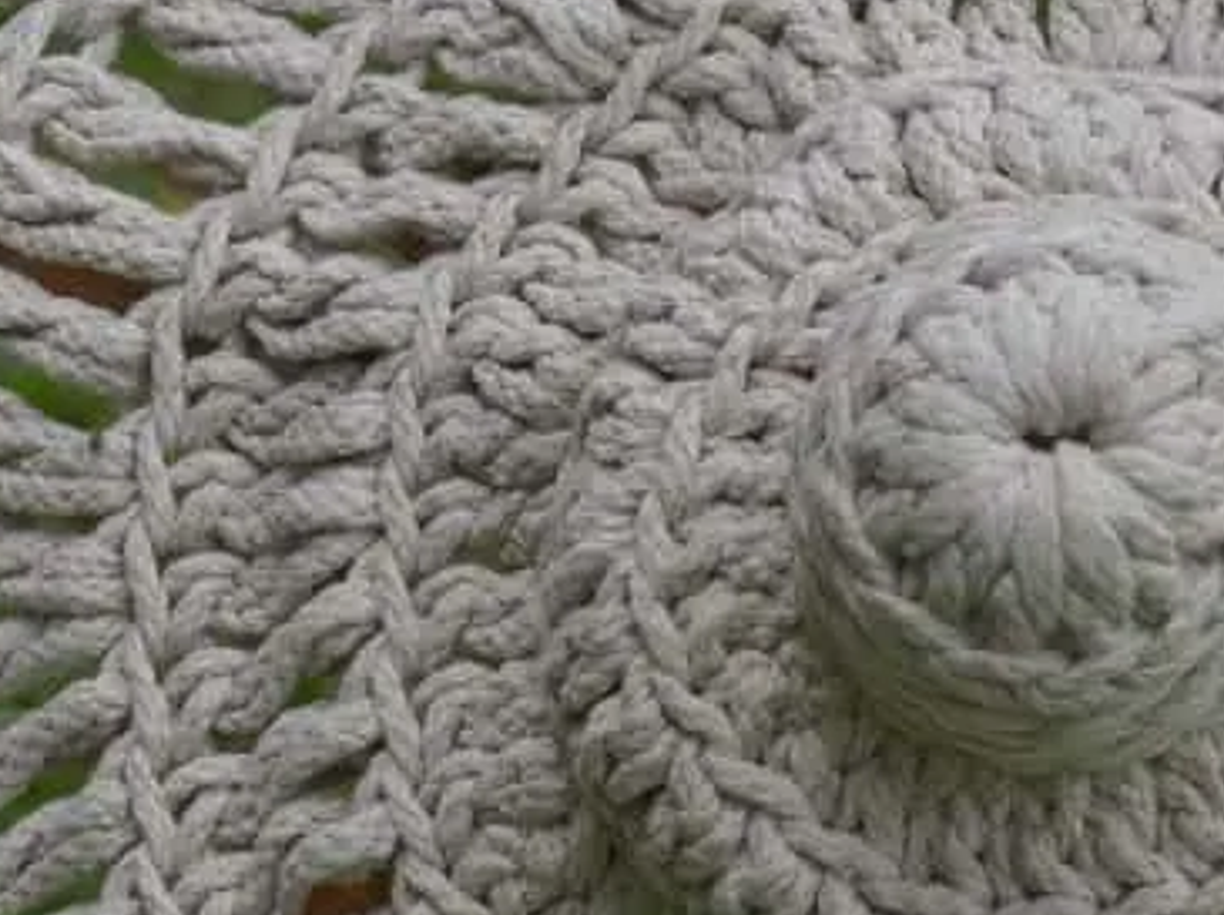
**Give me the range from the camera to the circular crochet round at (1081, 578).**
0.610 m

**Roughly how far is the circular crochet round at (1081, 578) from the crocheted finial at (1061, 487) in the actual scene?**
0.010 m

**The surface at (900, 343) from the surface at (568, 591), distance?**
0.059 m

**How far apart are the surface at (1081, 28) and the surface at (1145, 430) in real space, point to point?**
0.081 m

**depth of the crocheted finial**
0.610 m

